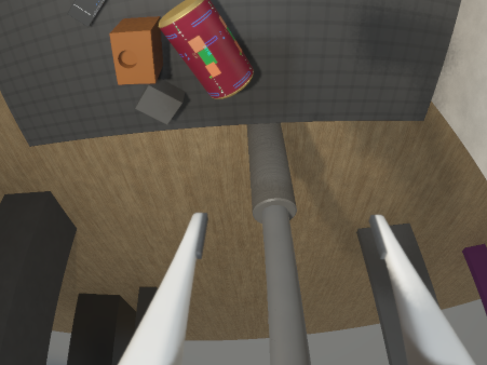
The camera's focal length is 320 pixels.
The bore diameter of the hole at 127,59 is 2.5 centimetres.
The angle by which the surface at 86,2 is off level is 0°.
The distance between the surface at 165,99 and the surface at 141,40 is 10.1 centimetres.
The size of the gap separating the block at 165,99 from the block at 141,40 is 1.5 centimetres.
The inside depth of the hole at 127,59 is 1.0 centimetres.
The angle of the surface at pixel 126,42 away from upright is 90°.
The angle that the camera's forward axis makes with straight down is 48°.
